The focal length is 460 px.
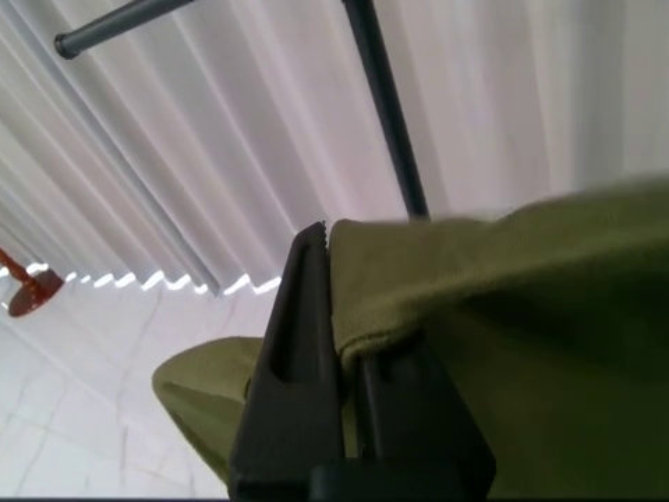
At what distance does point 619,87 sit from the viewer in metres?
0.909

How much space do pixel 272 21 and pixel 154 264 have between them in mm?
1309

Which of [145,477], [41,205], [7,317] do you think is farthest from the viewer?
[7,317]

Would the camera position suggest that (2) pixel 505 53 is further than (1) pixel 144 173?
No

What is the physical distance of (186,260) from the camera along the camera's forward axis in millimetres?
1791

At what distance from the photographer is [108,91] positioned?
4.266 feet

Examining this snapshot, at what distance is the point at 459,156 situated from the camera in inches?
44.85

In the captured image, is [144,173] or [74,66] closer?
[74,66]

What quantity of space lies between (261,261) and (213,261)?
23.2 cm

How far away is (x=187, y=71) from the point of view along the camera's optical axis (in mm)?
1168

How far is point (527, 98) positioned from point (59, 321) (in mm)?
2179

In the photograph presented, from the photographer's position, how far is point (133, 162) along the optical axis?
4.862ft

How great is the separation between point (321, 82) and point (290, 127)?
169 mm

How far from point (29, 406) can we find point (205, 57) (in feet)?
5.172

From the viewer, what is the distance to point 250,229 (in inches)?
61.52

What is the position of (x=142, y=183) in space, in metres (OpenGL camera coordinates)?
(-0.680, 0.239, -1.535)

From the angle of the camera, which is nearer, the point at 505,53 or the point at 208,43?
the point at 505,53

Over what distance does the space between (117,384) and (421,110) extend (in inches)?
57.44

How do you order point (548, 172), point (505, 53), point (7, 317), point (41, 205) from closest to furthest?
1. point (505, 53)
2. point (548, 172)
3. point (41, 205)
4. point (7, 317)

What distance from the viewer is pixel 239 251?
1.676m

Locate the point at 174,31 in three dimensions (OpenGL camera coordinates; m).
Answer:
(-0.402, 0.553, -1.095)

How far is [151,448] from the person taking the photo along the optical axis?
1397 mm

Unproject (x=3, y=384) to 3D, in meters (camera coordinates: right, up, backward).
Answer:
(-1.496, -0.604, -1.879)
